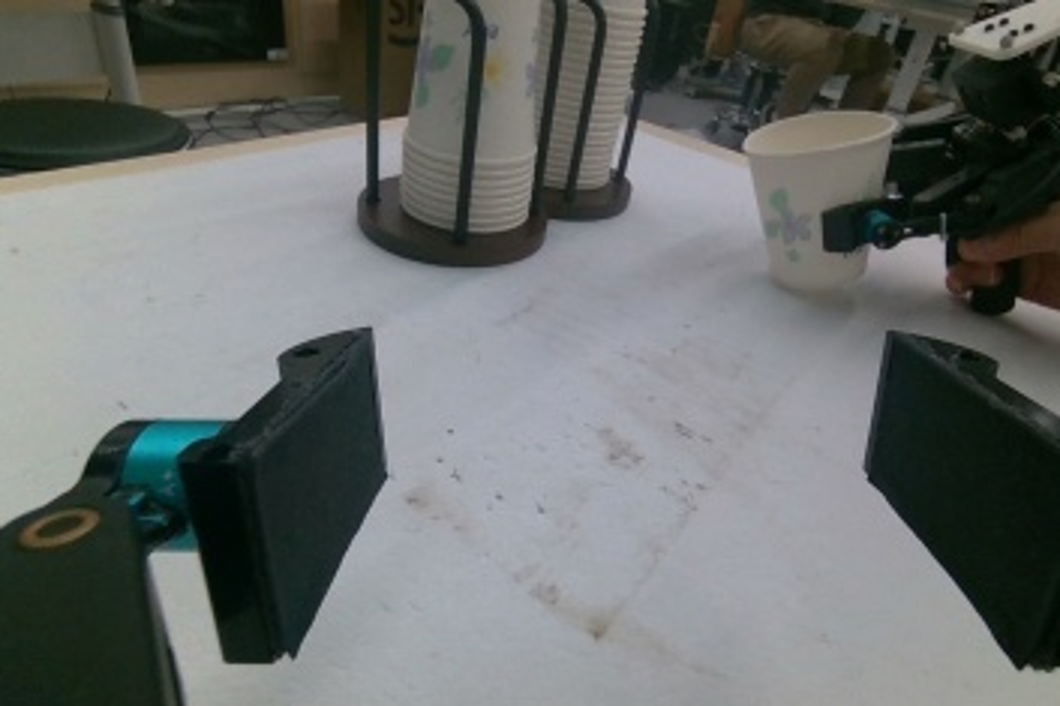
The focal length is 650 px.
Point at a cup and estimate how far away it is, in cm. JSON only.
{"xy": [818, 193], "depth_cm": 33.7}
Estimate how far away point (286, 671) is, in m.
0.157
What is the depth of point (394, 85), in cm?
255.6
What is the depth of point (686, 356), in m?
0.306
